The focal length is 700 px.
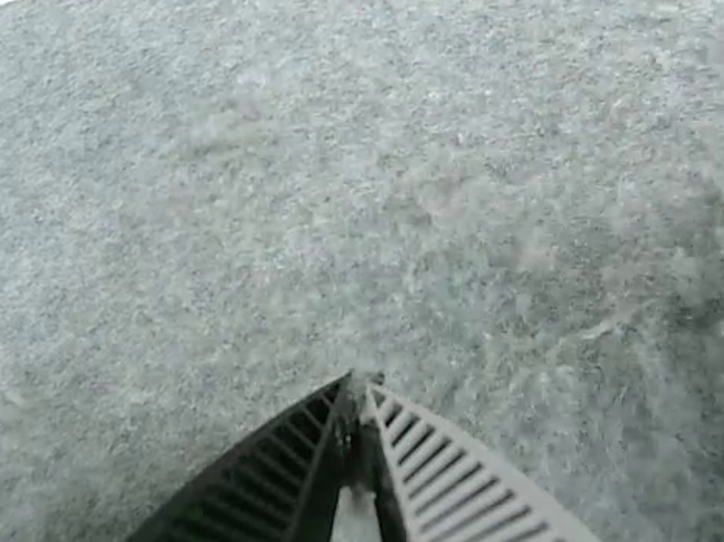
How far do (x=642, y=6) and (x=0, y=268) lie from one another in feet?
0.96

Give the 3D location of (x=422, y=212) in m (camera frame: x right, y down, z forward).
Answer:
(0.023, -0.022, 0.261)

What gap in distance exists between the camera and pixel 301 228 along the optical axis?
27.1cm

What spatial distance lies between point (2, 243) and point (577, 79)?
9.90 inches

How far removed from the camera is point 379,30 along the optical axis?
1.114ft

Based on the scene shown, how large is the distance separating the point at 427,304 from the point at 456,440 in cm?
12.7

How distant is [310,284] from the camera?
253mm

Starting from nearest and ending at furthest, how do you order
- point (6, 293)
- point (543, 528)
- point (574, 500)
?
1. point (543, 528)
2. point (574, 500)
3. point (6, 293)

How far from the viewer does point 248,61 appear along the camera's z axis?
34.9 cm

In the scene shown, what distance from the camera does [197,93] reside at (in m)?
0.34

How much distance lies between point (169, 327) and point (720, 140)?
0.686 feet

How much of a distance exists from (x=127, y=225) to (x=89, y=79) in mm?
118

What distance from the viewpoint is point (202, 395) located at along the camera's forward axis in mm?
234

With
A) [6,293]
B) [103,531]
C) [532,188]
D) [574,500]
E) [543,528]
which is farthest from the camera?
[6,293]

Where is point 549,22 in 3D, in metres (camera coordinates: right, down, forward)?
(0.083, -0.110, 0.313)

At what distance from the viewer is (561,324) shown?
0.715 ft

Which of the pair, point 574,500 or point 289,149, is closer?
point 574,500

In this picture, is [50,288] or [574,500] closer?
[574,500]

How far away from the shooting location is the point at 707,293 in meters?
0.21

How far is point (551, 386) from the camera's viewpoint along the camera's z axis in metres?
0.21

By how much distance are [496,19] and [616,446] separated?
0.21 meters

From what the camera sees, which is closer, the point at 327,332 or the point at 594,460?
the point at 594,460

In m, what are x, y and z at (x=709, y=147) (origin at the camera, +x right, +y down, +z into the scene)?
(0.124, -0.044, 0.247)
